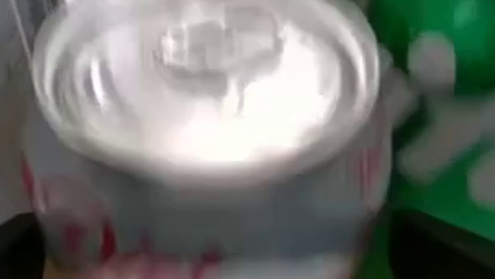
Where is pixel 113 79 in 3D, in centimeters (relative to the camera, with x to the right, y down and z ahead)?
(-2.2, -1.0, 8.3)

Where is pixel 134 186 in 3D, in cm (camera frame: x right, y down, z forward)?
(-1.6, 0.7, 7.4)

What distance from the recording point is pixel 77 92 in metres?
0.081

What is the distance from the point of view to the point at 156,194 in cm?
7.4

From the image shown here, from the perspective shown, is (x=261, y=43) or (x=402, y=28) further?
(x=402, y=28)

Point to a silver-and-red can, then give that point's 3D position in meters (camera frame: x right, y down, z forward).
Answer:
(205, 171), at (-0.006, 0.004, 0.073)

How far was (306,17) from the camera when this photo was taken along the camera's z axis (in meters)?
0.096

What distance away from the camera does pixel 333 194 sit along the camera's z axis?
83 millimetres

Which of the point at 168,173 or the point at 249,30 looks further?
the point at 249,30

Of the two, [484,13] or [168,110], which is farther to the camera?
[484,13]

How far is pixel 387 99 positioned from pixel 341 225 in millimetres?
49

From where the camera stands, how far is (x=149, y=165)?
0.239 feet

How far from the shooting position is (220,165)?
0.074 meters

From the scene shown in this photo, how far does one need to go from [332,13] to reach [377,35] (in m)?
0.032

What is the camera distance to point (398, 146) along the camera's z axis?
0.430 ft

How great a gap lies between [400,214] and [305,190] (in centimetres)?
4.0

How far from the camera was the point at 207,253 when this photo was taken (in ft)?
0.259

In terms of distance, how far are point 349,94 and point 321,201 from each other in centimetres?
1.7
